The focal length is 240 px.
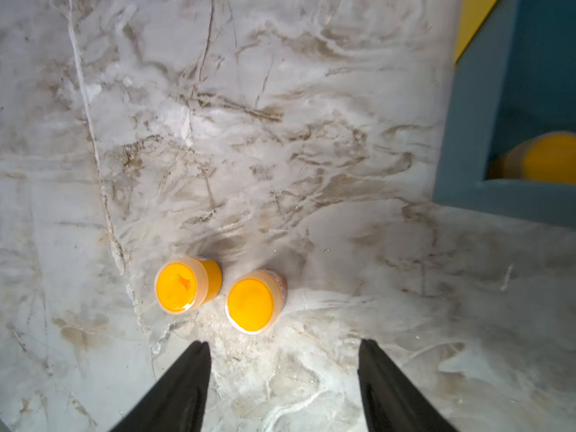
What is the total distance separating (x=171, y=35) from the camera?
8.49 inches

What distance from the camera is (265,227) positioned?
183mm

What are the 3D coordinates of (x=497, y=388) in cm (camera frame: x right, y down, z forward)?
(12.6, 9.6, 14.8)

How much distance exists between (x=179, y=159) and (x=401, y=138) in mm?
175

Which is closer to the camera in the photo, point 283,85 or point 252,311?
point 252,311

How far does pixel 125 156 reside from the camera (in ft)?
0.699

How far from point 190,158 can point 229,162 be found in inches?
1.39

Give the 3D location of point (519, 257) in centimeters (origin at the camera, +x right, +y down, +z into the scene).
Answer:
(14.3, 2.4, 15.2)

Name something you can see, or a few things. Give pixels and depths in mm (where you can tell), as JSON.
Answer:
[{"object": "tabletop", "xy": [55, 168], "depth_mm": 226}, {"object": "orange paint can", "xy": [251, 302], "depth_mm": 145}, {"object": "open bottom drawer", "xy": [467, 149]}]

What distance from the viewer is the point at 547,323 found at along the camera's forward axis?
146 mm

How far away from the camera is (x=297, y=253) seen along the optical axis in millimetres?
177

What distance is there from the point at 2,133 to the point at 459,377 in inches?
17.57

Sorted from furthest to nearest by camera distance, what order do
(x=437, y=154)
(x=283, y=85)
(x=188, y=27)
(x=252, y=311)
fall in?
(x=188, y=27) → (x=283, y=85) → (x=437, y=154) → (x=252, y=311)

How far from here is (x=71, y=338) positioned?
0.677ft

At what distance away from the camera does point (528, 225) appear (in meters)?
0.153

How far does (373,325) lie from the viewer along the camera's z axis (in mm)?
164

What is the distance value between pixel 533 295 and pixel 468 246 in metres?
0.043

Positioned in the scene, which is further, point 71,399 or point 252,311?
point 71,399
